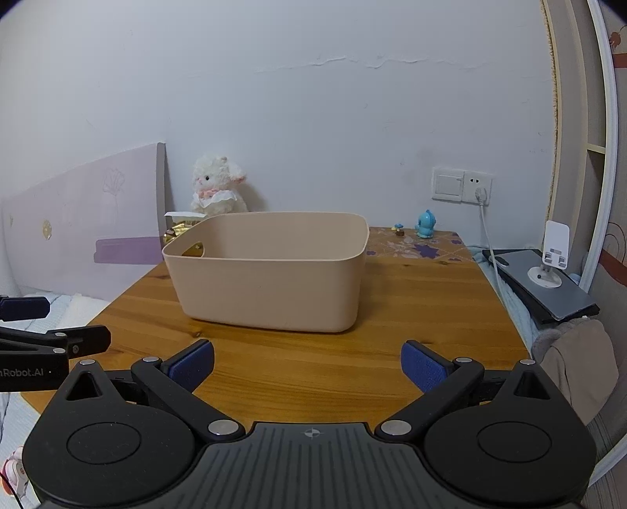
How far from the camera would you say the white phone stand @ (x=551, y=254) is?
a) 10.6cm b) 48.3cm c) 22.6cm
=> b
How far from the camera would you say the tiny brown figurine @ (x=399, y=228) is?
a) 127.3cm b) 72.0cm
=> b
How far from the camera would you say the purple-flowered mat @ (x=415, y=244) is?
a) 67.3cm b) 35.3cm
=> a
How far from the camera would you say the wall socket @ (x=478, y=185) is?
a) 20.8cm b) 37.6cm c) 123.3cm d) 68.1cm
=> d
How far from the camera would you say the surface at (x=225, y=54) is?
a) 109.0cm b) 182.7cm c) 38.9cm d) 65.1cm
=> d
